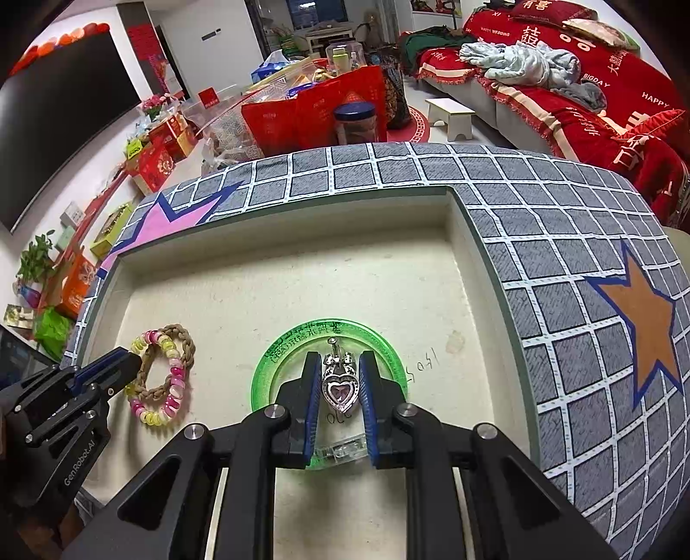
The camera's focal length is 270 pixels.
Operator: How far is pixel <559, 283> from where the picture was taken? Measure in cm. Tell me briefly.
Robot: From where the picture was taken, pixel <559, 283> is about 13.6 cm away.
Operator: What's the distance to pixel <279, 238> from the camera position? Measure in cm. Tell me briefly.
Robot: In camera coordinates, pixel <279, 238> has a depth of 17.9 cm.
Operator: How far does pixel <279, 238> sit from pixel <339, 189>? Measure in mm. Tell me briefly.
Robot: The segment joining pixel <339, 189> and pixel <279, 238> has a length of 84 mm.
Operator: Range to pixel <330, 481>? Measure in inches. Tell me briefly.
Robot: From where the picture was taken, pixel <330, 481> is about 4.1 in away.
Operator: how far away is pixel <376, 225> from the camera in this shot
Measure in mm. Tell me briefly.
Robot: In this image, the depth of pixel <376, 225> is roughly 169 mm.
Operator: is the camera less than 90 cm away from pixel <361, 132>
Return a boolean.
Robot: true
